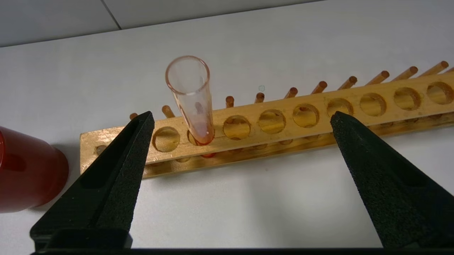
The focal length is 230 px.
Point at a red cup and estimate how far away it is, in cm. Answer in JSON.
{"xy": [28, 170], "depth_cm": 21.3}
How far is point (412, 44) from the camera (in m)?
0.323
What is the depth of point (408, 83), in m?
0.203
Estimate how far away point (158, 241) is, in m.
0.247
